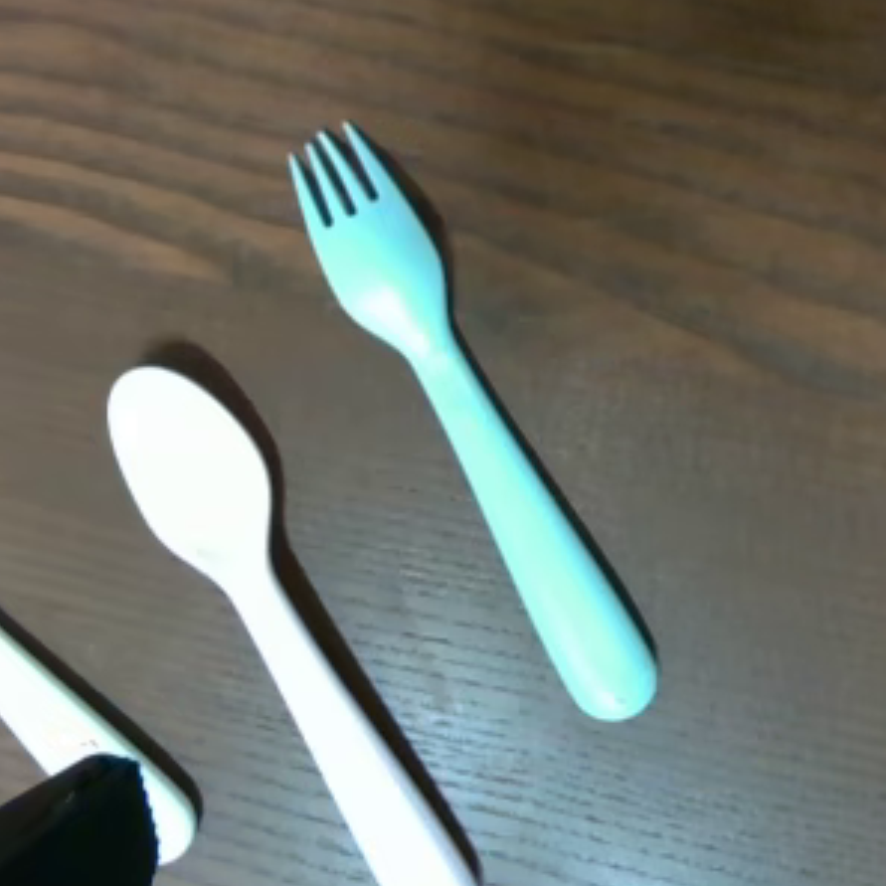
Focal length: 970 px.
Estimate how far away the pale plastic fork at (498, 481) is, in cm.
23.6
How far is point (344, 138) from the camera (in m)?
0.234
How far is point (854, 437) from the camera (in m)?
0.235
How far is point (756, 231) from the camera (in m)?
0.232
